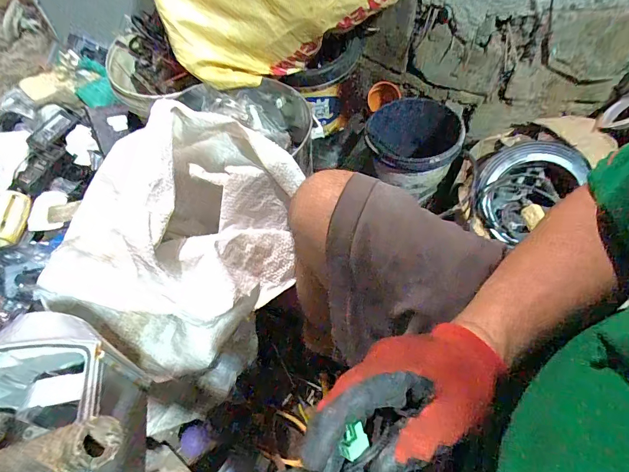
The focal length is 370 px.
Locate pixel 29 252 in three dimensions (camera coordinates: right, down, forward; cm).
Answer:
(-68.5, 3.9, 89.7)

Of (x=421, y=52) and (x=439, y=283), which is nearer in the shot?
(x=439, y=283)

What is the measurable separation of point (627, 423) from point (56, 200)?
3.675 feet

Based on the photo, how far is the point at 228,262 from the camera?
0.542 m

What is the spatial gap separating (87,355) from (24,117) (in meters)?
0.973

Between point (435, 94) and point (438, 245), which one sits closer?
point (438, 245)

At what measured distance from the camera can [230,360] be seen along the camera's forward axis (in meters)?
0.751

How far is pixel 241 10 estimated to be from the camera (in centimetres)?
64.4

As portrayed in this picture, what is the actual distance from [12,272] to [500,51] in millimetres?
1236

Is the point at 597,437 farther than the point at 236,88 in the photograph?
No

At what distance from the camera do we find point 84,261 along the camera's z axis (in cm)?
53.6

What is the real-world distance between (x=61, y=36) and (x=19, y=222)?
84.2 cm

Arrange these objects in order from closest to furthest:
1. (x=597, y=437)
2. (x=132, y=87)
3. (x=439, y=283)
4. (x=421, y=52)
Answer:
1. (x=597, y=437)
2. (x=439, y=283)
3. (x=132, y=87)
4. (x=421, y=52)

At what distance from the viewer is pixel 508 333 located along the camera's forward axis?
11.36 inches

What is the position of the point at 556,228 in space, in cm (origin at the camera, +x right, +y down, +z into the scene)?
(23.7, -0.8, 36.5)

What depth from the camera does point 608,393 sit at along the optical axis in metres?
0.290

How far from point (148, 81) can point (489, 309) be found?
3.079ft

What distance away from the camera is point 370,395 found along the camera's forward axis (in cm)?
22.8

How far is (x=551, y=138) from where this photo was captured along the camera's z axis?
2.857ft

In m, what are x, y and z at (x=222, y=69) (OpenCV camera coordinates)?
(-0.174, -0.316, 0.709)

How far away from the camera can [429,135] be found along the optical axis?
99.2 cm

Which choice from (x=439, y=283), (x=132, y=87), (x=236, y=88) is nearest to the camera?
(x=439, y=283)

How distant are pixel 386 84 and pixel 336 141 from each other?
0.639 feet
